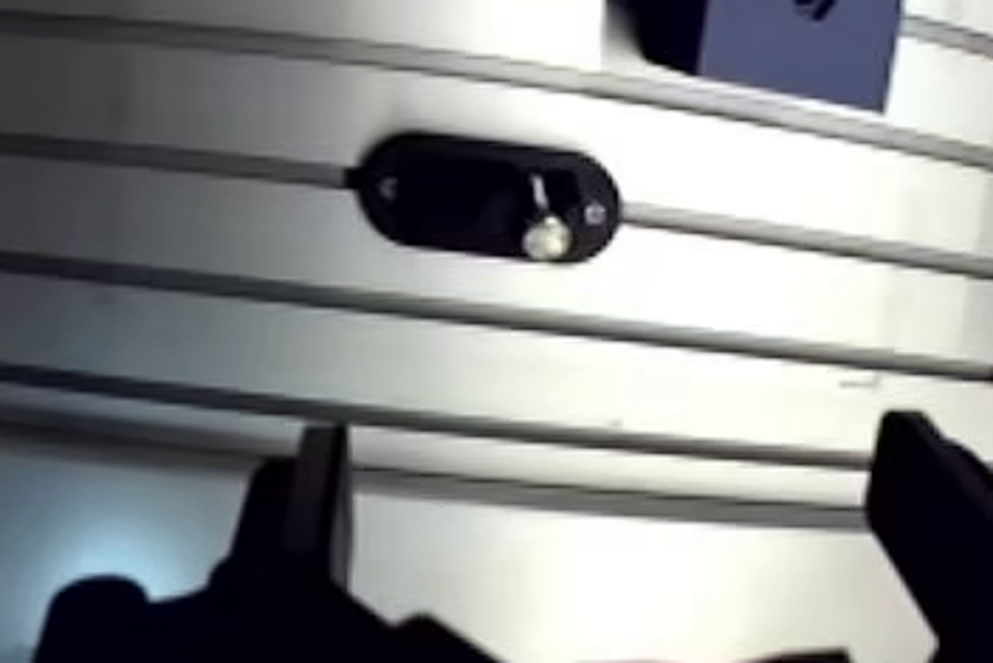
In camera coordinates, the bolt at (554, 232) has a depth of 39.1 centimetres.
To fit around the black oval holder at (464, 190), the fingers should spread 4.5 centimetres.
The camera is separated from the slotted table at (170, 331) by 44.4 centimetres.
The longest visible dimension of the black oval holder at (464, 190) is 11.3 centimetres.
